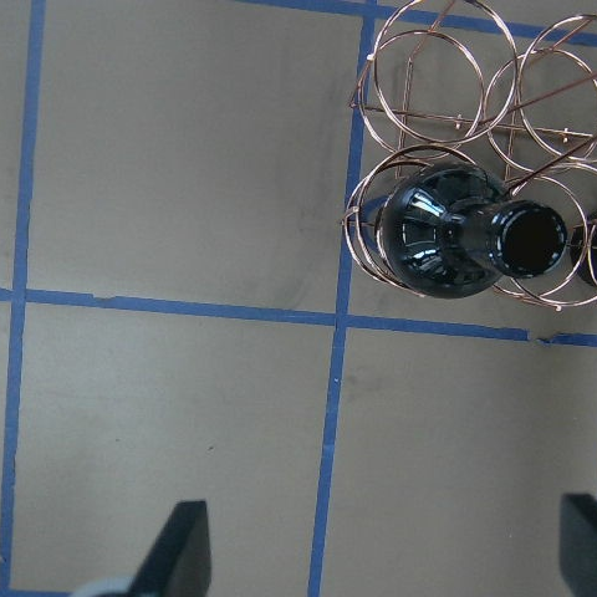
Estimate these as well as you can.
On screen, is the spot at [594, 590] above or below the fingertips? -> below
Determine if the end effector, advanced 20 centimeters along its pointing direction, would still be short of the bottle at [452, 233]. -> no
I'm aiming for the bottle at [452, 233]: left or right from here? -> right
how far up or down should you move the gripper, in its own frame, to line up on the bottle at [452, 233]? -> up: 7.9 centimeters
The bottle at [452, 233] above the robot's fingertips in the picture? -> yes
